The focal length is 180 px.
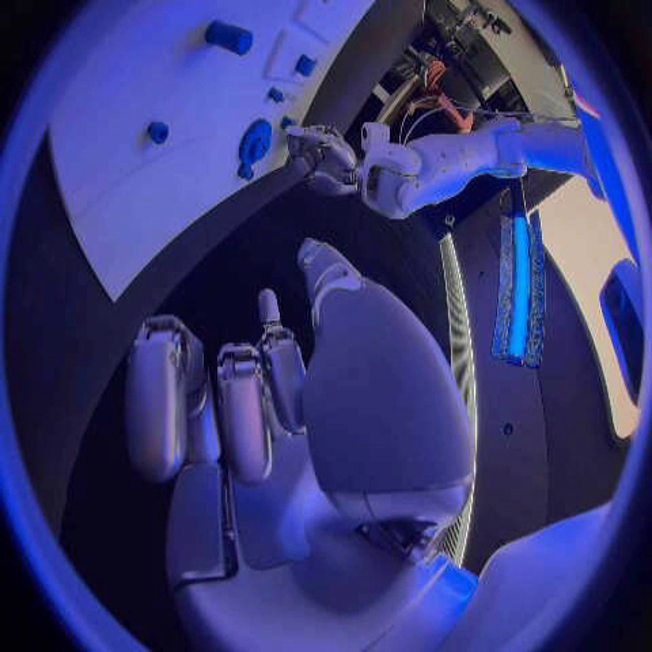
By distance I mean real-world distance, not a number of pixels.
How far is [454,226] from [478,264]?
90.0 centimetres

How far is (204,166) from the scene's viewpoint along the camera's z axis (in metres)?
0.16

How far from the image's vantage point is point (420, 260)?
1661mm

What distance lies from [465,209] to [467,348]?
1.87m

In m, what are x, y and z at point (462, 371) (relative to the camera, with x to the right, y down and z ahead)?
(1.233, 0.323, 1.295)

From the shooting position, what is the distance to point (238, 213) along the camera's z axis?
0.34 meters

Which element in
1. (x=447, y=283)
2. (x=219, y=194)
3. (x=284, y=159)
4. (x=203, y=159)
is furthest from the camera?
(x=447, y=283)

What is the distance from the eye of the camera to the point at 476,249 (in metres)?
1.73

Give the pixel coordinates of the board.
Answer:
(150, 189)

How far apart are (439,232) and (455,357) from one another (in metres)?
1.78

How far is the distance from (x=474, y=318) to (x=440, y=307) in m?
0.37

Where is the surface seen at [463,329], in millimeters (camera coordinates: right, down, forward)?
(1393, 32, 1465)

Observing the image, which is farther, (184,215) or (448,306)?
(448,306)

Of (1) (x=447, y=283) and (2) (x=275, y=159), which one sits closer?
(2) (x=275, y=159)

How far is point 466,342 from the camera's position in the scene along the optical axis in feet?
4.53

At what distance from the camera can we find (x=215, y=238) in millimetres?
316

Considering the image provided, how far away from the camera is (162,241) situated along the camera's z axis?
0.557 ft

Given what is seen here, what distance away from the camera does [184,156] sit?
0.412 ft
